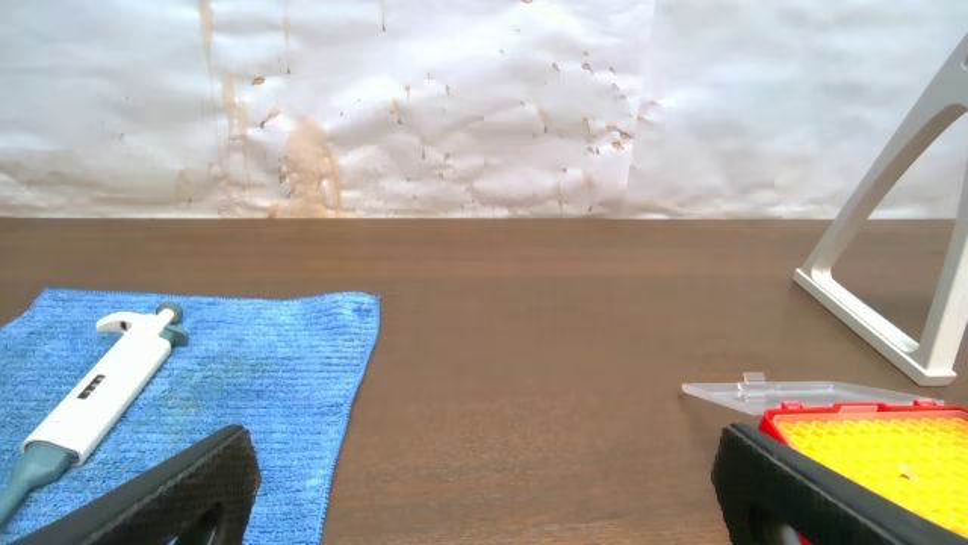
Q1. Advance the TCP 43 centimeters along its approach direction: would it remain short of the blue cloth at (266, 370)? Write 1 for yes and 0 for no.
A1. 0

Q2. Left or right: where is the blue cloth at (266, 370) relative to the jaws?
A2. left

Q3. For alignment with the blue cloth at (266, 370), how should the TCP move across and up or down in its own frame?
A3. left by 17.0 centimeters, then down by 15.5 centimeters

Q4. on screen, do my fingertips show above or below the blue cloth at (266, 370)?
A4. below

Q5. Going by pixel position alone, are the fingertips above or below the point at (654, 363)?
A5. below

